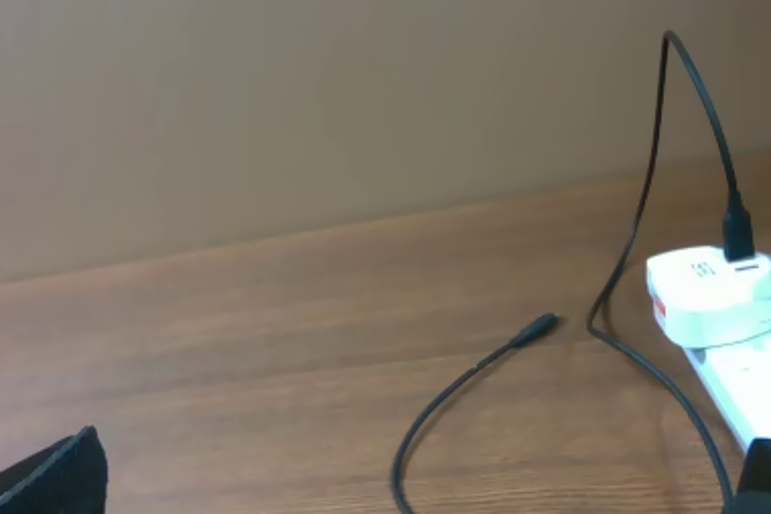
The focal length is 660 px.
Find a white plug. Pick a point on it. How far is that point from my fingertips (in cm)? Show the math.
Where the fingertips would meet: at (420, 470), depth ≈ 9.5 cm
White plug: at (723, 301), depth ≈ 32.9 cm
Ahead = object depth - fingertip depth = 32.9 - 9.5 = 23.4 cm
Right of the fingertips ≈ 15.2 cm
Down from the fingertips ≈ 0.2 cm
Straight-line distance = √(ahead² + right² + down²) = √(23.4² + 15.2² + 0.2²) = 27.9 cm
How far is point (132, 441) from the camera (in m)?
0.415
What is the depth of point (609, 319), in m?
0.424
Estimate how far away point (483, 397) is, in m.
0.383
